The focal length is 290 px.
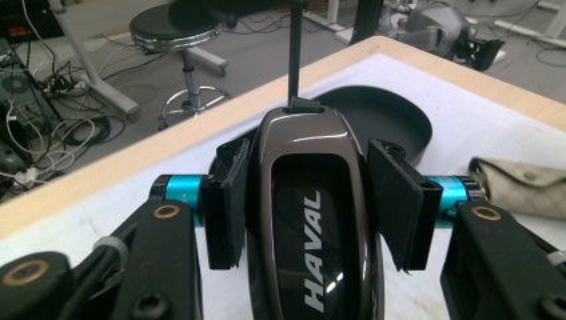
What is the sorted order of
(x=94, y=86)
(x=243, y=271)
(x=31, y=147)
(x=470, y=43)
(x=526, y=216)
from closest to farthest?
1. (x=243, y=271)
2. (x=526, y=216)
3. (x=31, y=147)
4. (x=94, y=86)
5. (x=470, y=43)

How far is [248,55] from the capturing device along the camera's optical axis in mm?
1870

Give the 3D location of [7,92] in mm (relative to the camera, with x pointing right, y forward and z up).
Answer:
(-1119, 1169, 274)

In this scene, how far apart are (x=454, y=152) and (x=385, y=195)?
338 mm

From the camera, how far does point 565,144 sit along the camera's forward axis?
0.378m

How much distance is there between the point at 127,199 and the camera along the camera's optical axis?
0.318 metres

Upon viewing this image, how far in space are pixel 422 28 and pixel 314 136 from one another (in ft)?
6.827

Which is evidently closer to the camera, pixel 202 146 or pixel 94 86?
pixel 202 146

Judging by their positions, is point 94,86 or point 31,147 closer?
point 31,147

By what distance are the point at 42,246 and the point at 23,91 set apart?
130.8 cm

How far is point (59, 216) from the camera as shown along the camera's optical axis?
0.301 m

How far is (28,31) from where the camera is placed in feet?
6.470

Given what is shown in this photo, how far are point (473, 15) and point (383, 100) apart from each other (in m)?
2.741

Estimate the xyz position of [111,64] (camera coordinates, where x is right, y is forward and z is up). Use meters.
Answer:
(-1.070, 1.792, 0.596)

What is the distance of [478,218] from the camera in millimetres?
66

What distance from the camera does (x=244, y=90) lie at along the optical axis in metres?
1.581

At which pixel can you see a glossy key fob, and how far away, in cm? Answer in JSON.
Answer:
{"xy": [303, 220], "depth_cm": 9.0}

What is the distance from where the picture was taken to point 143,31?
923mm
